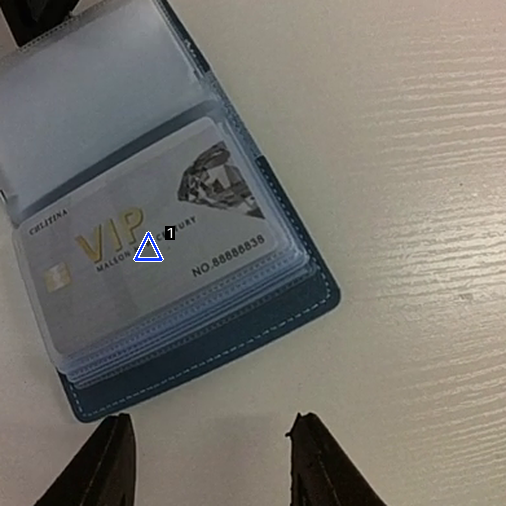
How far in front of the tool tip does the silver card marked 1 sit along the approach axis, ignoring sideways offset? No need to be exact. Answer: Roughly 66 mm
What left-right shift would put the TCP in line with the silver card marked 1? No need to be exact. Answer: 21 mm to the left
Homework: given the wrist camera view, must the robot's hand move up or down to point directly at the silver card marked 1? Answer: Up
